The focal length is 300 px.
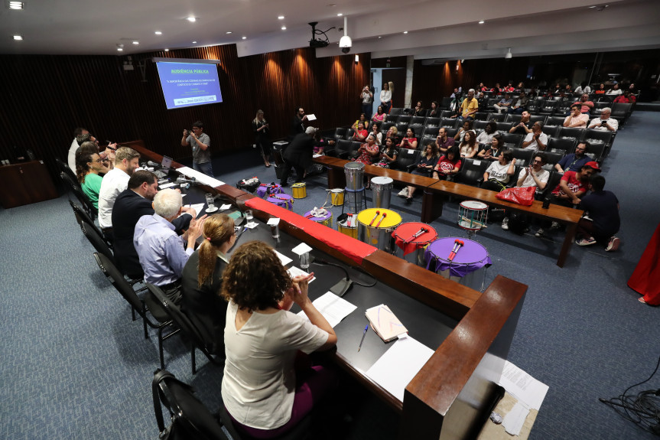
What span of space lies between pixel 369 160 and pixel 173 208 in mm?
4506

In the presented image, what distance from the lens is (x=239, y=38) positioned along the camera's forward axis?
23.6 feet

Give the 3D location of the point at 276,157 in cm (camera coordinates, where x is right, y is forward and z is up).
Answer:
(-124, 694, 146)

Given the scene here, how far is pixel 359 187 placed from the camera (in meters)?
4.98

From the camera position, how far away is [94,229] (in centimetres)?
286

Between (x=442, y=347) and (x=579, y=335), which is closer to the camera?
(x=442, y=347)

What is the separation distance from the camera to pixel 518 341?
2.59 m

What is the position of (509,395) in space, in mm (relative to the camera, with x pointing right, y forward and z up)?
(1241, 2062, -1209)

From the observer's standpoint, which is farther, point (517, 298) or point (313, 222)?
point (313, 222)

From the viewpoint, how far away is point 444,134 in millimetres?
5969

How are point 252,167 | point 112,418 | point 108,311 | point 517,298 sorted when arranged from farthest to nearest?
1. point 252,167
2. point 108,311
3. point 112,418
4. point 517,298

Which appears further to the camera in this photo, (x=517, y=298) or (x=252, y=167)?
(x=252, y=167)

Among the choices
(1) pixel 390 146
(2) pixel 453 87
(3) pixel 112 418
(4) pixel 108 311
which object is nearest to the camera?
(3) pixel 112 418

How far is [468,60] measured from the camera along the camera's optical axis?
18.8 meters

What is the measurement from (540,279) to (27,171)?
29.7 ft

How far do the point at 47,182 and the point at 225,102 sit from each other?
506cm

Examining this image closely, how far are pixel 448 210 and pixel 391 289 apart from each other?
3639 millimetres

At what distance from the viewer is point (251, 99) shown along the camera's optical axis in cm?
998

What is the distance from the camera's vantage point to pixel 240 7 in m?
3.52

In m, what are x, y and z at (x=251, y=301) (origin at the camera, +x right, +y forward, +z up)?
(-0.34, 1.29, -0.35)

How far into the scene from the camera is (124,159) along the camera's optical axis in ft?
11.5

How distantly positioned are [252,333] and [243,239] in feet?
5.03

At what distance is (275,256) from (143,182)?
6.69ft
